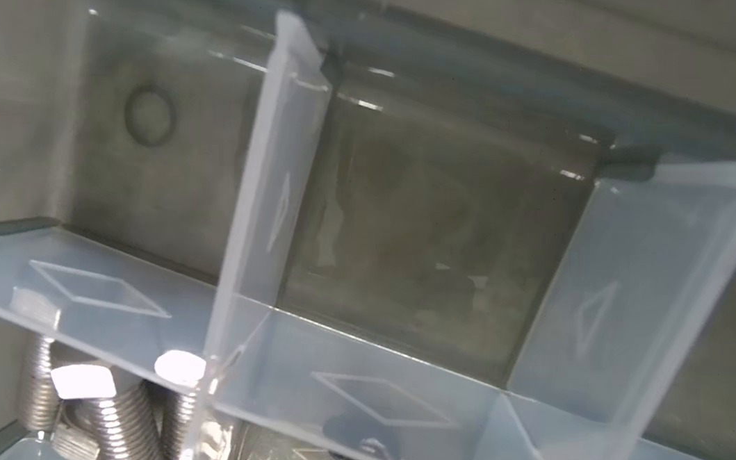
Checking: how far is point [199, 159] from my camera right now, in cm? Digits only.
13.5

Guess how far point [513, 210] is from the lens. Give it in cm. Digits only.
13.3

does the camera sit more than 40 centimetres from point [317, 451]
Nope

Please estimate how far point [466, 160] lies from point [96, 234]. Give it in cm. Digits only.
11.2

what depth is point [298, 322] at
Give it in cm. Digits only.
13.6

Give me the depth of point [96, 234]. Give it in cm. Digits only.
13.9

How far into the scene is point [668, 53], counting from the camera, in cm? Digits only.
12.7

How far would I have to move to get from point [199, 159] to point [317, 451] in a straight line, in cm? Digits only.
9.3

